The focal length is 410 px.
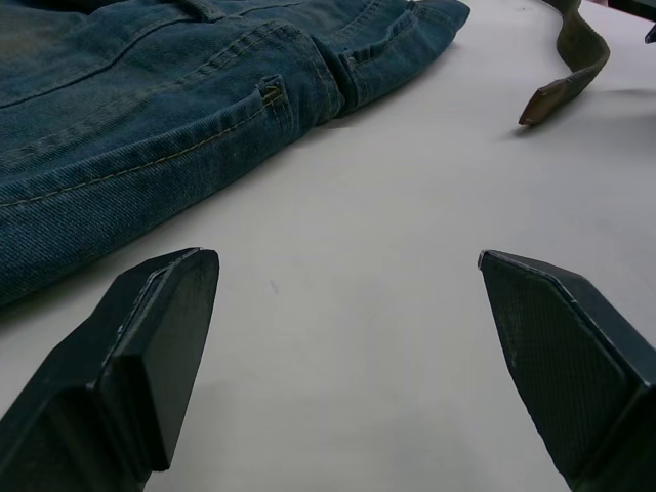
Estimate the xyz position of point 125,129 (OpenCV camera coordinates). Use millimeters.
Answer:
(-94, -54, 186)

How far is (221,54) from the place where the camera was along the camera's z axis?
0.23 m

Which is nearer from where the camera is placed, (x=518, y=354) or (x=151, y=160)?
(x=518, y=354)

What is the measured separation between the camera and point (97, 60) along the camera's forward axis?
23.0cm

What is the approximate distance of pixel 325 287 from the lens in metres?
0.15

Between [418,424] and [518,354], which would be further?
[418,424]

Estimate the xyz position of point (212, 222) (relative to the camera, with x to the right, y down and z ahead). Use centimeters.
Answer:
(-5.2, -1.0, 18.2)

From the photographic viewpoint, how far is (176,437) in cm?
7.1

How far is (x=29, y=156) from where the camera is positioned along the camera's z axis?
167mm

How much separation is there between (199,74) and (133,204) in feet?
0.31

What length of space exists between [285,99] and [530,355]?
18.9 centimetres

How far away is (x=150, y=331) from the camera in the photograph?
0.06 m

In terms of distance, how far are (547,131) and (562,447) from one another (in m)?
0.24

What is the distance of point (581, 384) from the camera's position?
0.07m

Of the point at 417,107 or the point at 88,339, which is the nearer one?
the point at 88,339

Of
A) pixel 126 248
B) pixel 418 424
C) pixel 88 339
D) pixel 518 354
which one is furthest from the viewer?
pixel 126 248

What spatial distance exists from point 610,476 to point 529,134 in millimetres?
237

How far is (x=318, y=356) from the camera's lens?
0.13 meters

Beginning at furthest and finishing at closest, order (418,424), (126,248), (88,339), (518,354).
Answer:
(126,248), (418,424), (518,354), (88,339)

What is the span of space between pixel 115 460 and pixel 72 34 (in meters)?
0.29

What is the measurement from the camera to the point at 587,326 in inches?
2.51

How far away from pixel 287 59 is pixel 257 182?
0.08m

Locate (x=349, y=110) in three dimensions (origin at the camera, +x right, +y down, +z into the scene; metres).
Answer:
(0.014, -0.090, 0.270)
